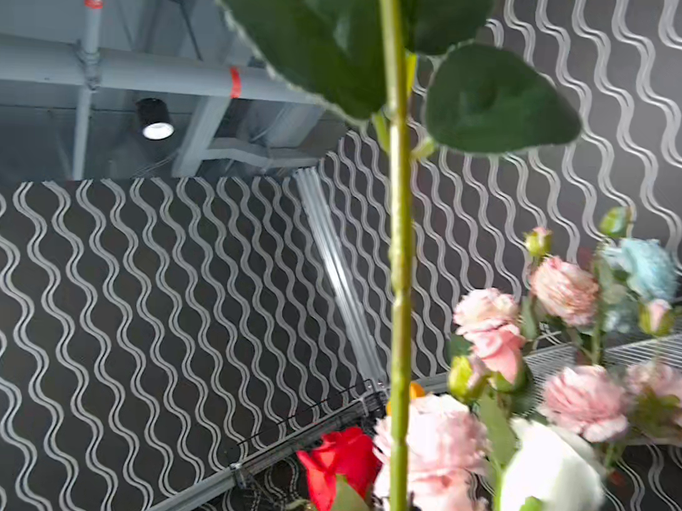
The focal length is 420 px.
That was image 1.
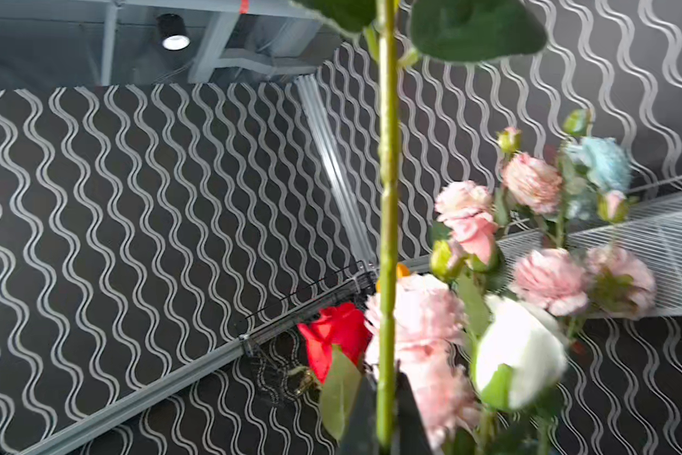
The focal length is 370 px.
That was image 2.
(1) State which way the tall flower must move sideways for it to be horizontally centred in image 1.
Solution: left
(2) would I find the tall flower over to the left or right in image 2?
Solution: right
